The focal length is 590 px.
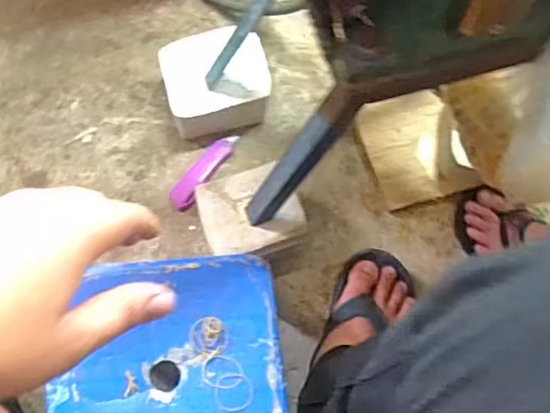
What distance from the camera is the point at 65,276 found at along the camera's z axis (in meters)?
0.269

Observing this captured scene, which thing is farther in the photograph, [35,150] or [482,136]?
[35,150]

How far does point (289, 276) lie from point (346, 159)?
0.201 m

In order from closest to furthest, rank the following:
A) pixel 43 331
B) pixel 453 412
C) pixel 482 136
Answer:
pixel 43 331
pixel 453 412
pixel 482 136

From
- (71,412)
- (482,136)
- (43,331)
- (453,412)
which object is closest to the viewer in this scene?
(43,331)

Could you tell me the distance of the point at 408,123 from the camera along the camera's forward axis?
0.953 m

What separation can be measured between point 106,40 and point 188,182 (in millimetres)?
295

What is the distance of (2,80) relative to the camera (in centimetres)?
94.0

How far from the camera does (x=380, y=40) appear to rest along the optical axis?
0.535 metres

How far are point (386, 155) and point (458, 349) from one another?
1.872ft

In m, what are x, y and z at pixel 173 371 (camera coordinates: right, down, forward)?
(-0.112, 0.181, 0.633)

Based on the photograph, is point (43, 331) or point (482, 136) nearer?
point (43, 331)

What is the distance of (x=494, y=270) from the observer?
386 millimetres

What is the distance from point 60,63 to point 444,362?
0.806m

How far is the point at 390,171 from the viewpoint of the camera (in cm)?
91.3

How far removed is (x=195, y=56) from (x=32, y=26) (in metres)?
0.329

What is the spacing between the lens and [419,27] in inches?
20.37

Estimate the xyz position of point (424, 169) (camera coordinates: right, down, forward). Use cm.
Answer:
(22.2, -5.5, 91.4)

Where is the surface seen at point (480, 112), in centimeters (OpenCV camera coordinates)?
(23.9, -11.0, 72.3)

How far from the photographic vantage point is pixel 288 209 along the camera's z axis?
80.4 cm

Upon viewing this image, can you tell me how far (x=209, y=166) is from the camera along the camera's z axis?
0.912m

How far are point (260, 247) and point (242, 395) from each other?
0.752ft
